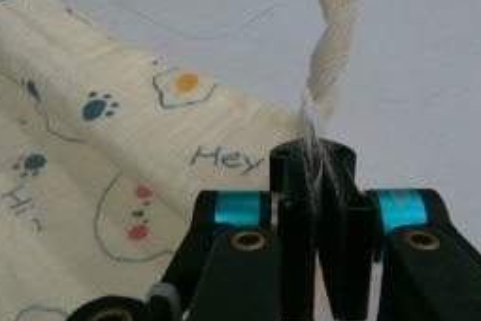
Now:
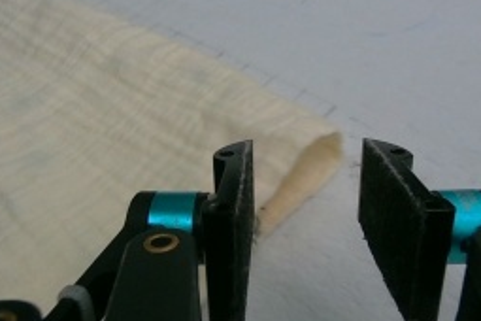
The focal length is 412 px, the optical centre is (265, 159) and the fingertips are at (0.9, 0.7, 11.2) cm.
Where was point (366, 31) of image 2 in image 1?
[386, 98]
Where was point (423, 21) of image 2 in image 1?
[444, 90]
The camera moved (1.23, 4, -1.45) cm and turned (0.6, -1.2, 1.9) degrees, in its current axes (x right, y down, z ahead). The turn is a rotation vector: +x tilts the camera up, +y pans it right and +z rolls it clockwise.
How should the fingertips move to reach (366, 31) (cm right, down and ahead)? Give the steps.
Match in image 1: (386, 98)
Lens distortion: small
Corrected for the turn = (386, 98) rotated by (-0.6, 1.2, -1.9) degrees = (393, 98)
Parallax in y = 98 − 31 = 67 px
Pixels from centre = 98 − 159 = -61 px
Depth = (focal length × move down − pixels from centre × move ahead) ÷ parallax = (412 × 4 − (-61) × (-1.45)) ÷ 67 = (1648 − 88.45) ÷ 67 = 1559.55 ÷ 67 = 23.3 cm
Right of the camera = (x − centre x) × depth ÷ focal length = (366 − 265) × 23.3 ÷ 412 = 5.7 cm
Down from the camera = (y − centre y) × depth ÷ focal length = (31 − 159) × 23.3 ÷ 412 = -7.2 cm
Offset = (right, down, depth) − fingertips = (5.7, -7.2, 23.3) − (0.9, 0.7, 11.2) = (4.8, -7.9, 12.1) cm
Between the fingers? no
